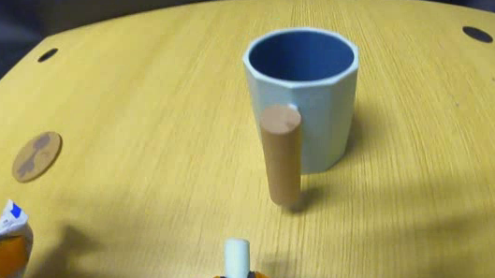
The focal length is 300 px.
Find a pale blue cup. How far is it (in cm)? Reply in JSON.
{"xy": [298, 61], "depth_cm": 22.6}
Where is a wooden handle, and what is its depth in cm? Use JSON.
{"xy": [278, 117], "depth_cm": 15.7}
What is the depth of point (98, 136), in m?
0.332
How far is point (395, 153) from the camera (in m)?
0.236
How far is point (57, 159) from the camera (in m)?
0.320
